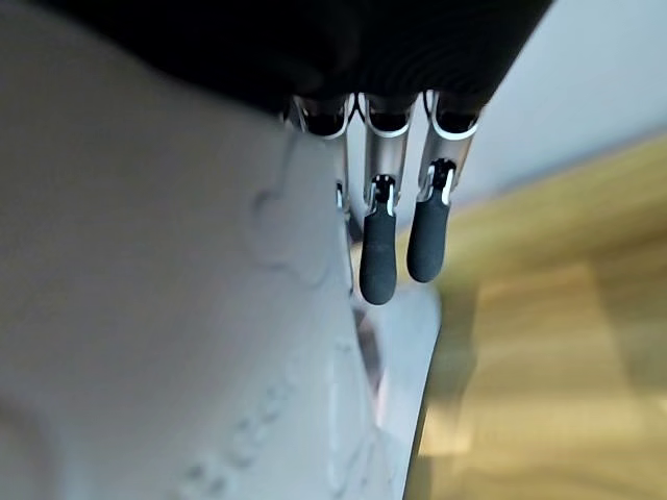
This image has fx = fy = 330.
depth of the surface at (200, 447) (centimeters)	7.4
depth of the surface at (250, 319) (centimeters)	6.5
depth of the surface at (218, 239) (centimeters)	6.6
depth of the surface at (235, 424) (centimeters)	8.3
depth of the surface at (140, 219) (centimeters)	5.2
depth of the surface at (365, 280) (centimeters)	11.7
